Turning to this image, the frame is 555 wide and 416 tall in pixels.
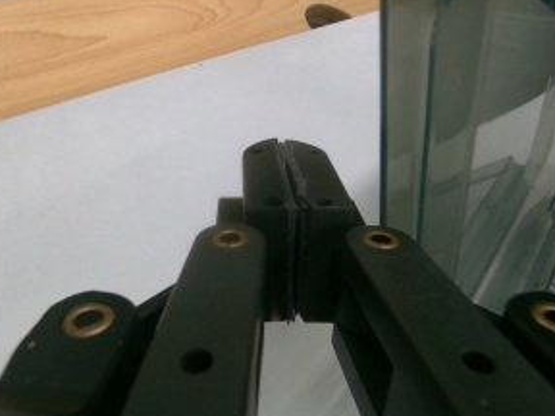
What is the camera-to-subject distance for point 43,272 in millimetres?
143

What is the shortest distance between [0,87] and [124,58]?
0.066m

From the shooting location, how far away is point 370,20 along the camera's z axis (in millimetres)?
309

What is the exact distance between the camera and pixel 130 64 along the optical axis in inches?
9.23

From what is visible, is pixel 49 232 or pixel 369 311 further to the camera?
pixel 49 232

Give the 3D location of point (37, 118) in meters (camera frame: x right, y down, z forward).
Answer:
(-0.103, -0.038, 0.174)

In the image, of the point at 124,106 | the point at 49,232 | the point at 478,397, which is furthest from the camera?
the point at 124,106

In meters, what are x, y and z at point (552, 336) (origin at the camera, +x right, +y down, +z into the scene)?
(0.040, 0.019, 0.062)

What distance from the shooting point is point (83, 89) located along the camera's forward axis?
21.5 centimetres

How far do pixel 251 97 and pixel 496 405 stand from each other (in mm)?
197

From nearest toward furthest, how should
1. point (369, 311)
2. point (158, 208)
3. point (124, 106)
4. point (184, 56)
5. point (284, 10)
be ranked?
point (369, 311) → point (158, 208) → point (124, 106) → point (184, 56) → point (284, 10)

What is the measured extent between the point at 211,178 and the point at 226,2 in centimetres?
16.8

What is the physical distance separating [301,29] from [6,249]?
0.248 m

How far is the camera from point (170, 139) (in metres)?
0.192

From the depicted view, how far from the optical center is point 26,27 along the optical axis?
222 millimetres

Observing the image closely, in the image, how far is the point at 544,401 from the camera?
50 mm

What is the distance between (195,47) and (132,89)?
77mm

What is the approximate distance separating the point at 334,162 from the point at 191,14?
0.479ft

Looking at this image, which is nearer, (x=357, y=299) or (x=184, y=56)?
(x=357, y=299)

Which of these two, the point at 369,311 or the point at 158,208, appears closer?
the point at 369,311

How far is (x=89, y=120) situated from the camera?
0.182 metres

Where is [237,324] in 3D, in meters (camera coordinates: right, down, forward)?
(-0.006, 0.017, 0.060)

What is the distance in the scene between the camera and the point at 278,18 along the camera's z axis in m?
0.307
